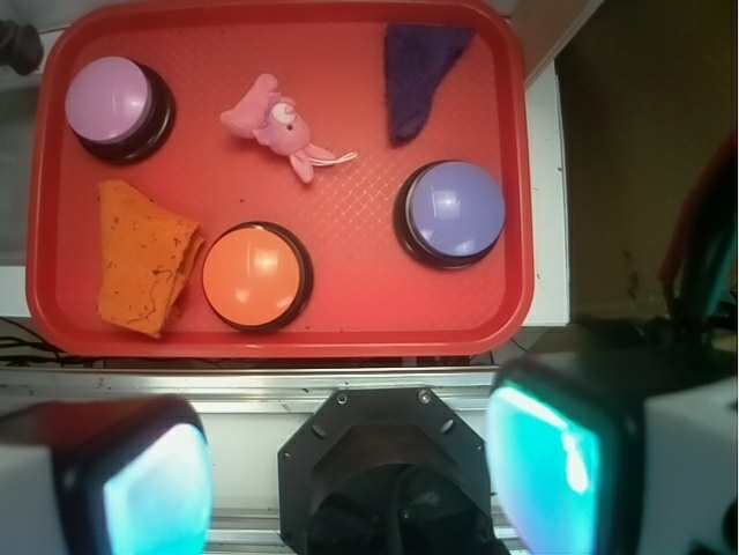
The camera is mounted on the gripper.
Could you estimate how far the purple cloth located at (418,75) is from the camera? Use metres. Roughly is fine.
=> 0.31 metres
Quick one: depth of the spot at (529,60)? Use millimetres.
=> 302 millimetres
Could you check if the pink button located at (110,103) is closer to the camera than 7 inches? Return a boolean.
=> false
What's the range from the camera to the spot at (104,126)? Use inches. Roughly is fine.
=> 11 inches
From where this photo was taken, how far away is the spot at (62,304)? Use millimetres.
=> 300 millimetres
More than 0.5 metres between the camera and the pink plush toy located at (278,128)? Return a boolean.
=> false
